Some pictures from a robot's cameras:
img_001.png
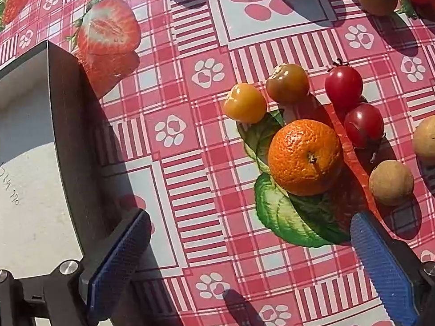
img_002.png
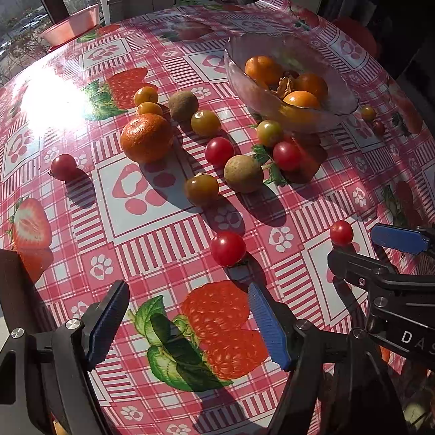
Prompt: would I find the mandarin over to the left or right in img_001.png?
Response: right

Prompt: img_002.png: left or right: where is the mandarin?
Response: left

